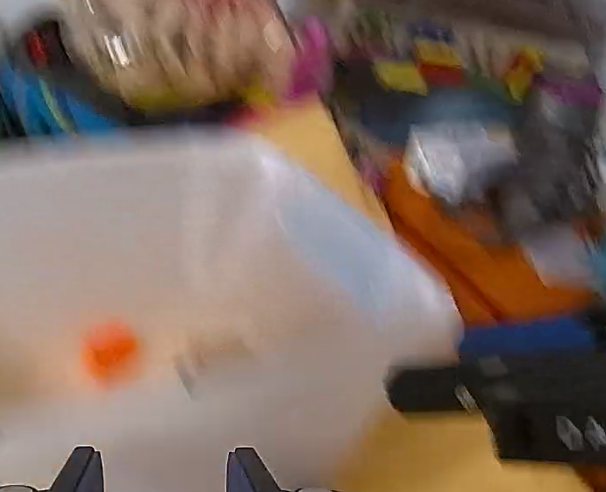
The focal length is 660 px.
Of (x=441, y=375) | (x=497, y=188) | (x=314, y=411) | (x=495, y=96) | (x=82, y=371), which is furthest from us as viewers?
(x=495, y=96)

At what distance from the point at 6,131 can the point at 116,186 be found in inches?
9.62

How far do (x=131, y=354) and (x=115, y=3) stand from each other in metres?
0.353

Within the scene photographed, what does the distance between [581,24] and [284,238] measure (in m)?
0.475

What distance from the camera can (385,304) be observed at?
0.303 metres

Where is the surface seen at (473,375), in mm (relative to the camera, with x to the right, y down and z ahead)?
(47, 33, 170)

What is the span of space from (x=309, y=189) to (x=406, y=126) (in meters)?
0.340

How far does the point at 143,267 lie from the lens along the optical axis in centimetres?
37.2

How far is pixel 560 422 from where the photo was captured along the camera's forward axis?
0.461 feet

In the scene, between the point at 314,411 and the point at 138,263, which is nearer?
the point at 314,411

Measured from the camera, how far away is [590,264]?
17.60 inches

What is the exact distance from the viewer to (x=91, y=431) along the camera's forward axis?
176 millimetres

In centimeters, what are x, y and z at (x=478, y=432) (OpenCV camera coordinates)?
(11.4, 11.3, 39.2)

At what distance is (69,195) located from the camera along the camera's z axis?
322mm

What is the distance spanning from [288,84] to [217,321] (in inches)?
10.33

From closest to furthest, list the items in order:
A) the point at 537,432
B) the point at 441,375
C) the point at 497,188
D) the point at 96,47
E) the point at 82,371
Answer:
the point at 537,432 → the point at 441,375 → the point at 82,371 → the point at 497,188 → the point at 96,47

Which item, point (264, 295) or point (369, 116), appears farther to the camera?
point (369, 116)

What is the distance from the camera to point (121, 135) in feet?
1.771

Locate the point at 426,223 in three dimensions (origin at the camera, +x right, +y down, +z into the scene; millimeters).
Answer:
(102, -20, 532)

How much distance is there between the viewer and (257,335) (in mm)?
401

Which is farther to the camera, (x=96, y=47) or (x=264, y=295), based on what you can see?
(x=96, y=47)

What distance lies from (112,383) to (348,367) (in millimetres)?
191

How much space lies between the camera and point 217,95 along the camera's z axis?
0.588 meters
